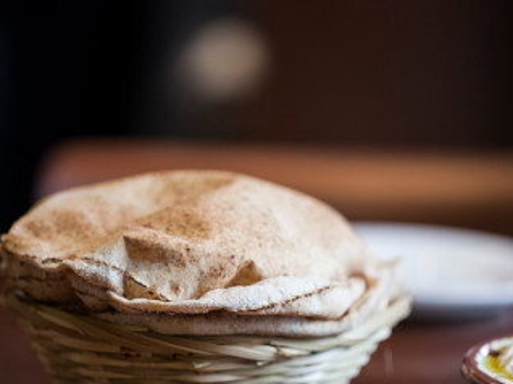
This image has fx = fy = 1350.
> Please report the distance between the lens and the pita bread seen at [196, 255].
Approximately 57.9 centimeters
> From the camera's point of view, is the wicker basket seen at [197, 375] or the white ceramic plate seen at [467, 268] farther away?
The white ceramic plate
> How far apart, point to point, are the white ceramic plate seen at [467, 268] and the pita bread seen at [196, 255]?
Approximately 46.8 centimeters
